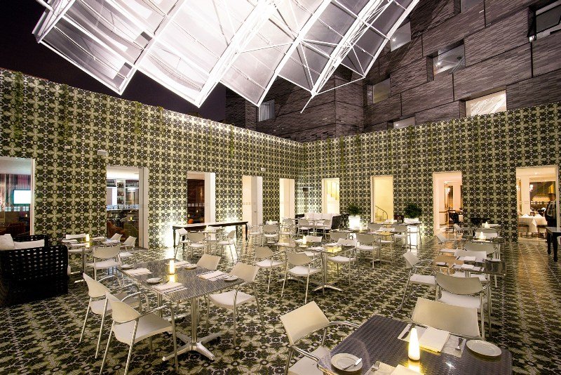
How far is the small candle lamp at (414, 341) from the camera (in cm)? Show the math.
Endpoints: (414, 326), (414, 361)
Real size ≈ 20.2 cm
Size in pixels = 361 - 326 = 35 px
Focal length ≈ 260 px
Distance from the camera = focal length · real size / size in pixels = 260 · 20.2 / 35 = 150.1 cm
